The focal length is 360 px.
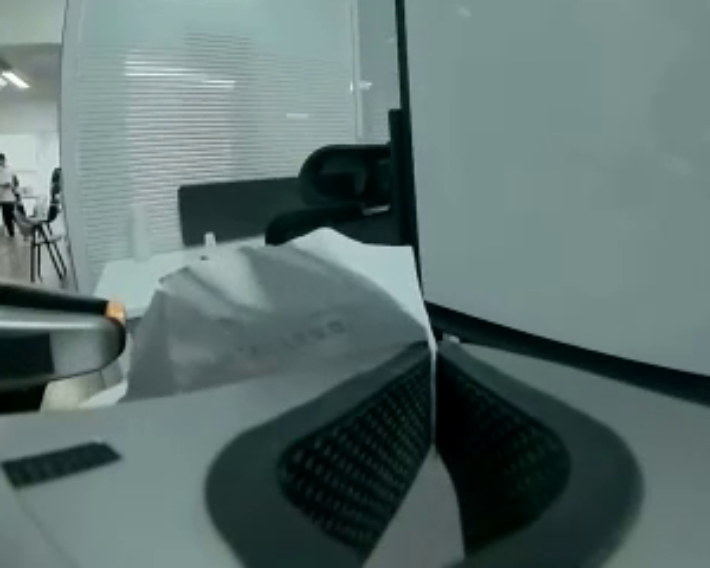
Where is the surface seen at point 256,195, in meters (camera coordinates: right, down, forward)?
(-0.432, -0.364, 1.528)

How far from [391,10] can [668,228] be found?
205.3 cm

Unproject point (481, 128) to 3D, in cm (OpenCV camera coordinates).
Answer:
(15.5, -18.8, 39.3)

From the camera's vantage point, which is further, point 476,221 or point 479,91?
point 476,221

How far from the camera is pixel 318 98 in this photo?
159.6cm

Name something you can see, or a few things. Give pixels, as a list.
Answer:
- sheet (263,304)

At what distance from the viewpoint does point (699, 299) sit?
246mm

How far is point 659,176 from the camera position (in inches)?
9.52

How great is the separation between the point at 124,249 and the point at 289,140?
2.755 feet

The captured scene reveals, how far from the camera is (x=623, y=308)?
0.32 m

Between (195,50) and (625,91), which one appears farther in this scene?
(195,50)

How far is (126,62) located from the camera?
45.14 inches

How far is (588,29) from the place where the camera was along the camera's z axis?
240 millimetres

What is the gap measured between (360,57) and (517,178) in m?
1.67

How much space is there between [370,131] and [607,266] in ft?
5.56

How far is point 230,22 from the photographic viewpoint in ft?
4.22

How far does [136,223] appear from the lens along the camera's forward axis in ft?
4.34

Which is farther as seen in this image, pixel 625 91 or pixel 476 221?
pixel 476 221
